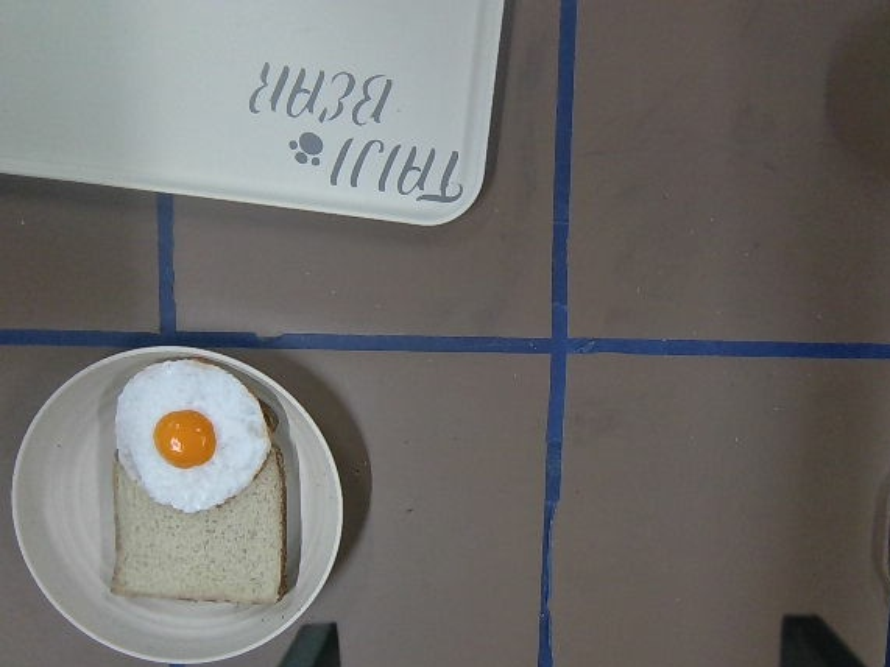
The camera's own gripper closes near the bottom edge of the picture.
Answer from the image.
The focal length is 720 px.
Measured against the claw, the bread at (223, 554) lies left.
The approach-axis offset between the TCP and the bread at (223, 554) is 285 mm.
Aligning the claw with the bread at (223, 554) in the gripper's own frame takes 187 mm left and 87 mm down.
